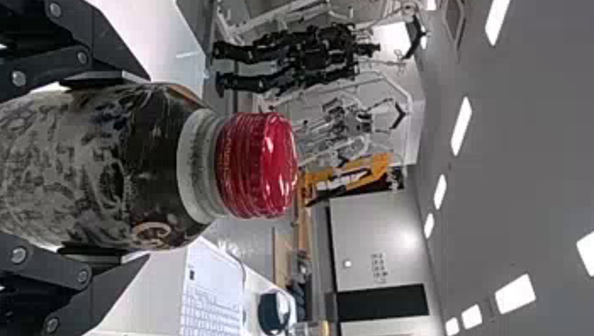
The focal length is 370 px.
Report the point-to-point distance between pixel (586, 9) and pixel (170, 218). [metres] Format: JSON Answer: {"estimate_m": 3.30}
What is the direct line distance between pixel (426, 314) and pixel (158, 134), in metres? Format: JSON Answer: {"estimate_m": 7.92}
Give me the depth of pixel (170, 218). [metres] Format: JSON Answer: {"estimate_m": 0.13}
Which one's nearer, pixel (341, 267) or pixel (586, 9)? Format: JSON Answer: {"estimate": "pixel (586, 9)"}
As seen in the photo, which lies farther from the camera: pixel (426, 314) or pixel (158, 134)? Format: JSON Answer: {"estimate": "pixel (426, 314)"}
